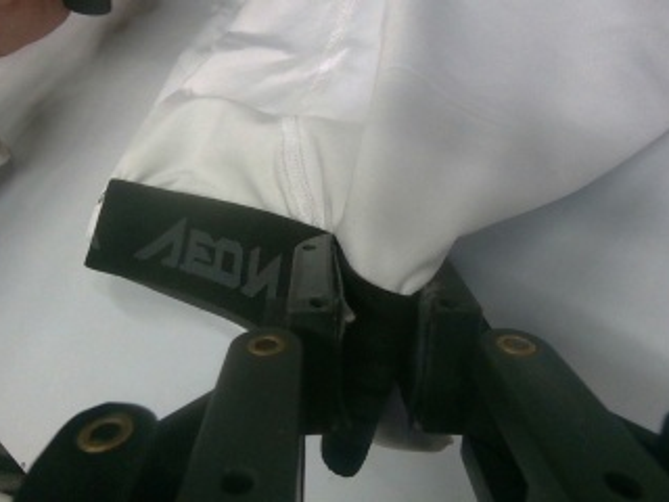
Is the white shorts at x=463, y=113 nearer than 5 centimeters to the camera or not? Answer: no
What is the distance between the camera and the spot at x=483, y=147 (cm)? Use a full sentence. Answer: Seen from the camera, the spot at x=483, y=147 lies at a depth of 10.4 centimeters.
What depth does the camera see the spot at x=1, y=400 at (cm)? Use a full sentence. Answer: Along the camera's viewing axis, the spot at x=1, y=400 is 19.1 centimeters out.
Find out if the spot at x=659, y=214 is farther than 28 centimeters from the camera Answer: no
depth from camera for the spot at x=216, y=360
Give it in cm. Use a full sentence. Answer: The spot at x=216, y=360 appears at a camera distance of 16.6 centimeters.
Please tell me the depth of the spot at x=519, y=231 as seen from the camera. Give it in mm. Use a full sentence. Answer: From the viewpoint of this photo, the spot at x=519, y=231 is 148 millimeters away.
